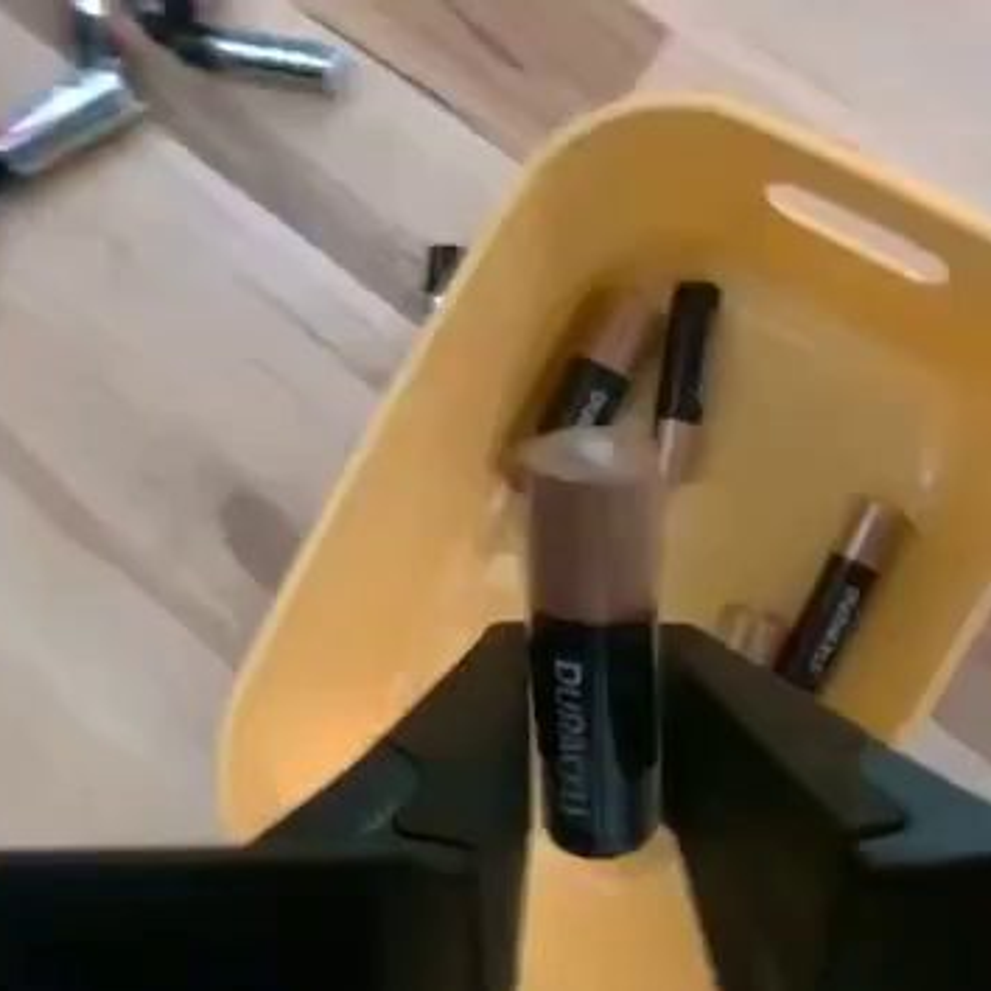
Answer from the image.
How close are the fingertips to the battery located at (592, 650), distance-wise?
0.9 inches
